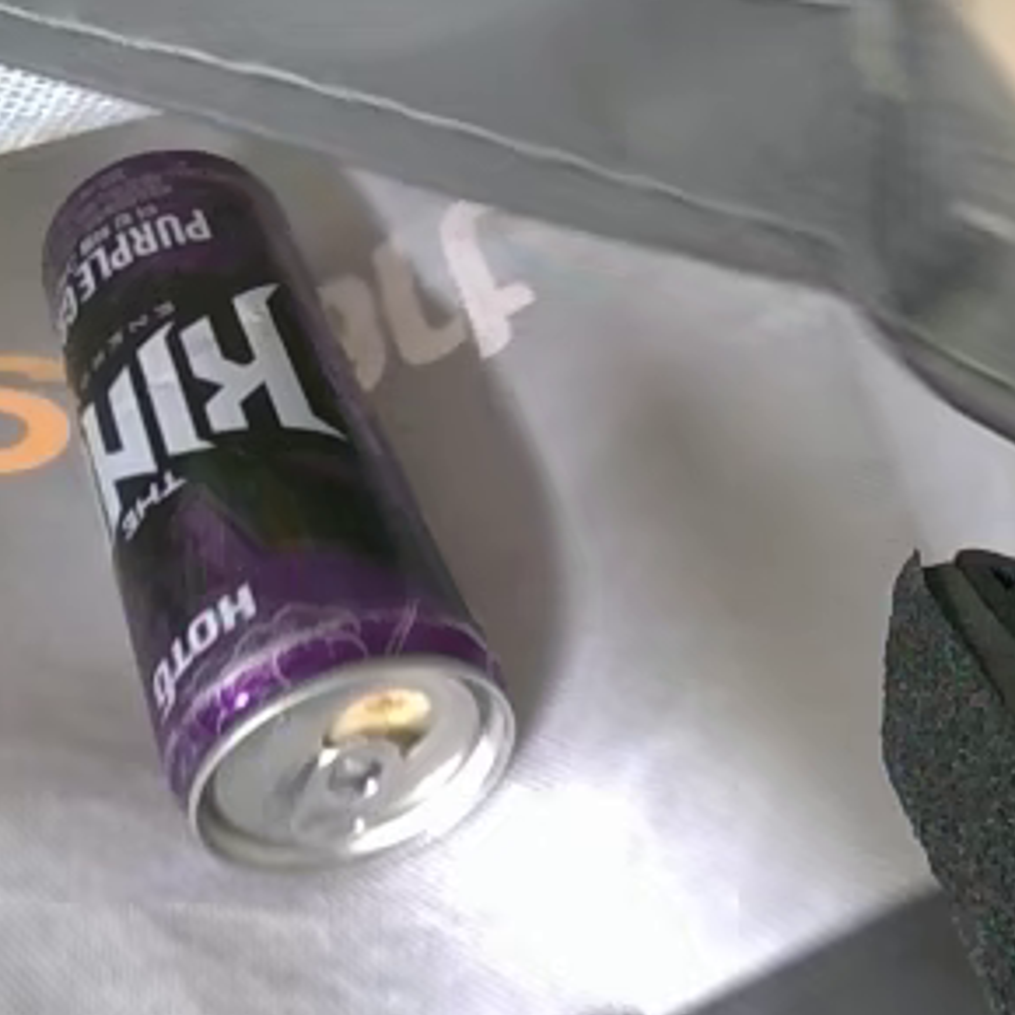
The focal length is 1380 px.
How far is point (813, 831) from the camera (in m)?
0.295
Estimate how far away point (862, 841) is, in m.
0.293
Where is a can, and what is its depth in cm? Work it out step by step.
Position in the image: (253, 495)
Edge pixels: (113, 554), (392, 461)
Apparent size = sqrt((392 - 113)^2 + (554 - 461)^2) = 294 px
Real size: about 5.4 cm
Distance from the camera = focal length * real size / apparent size = 1380 * 5.4 / 294 = 25.3 cm
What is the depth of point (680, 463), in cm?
33.1
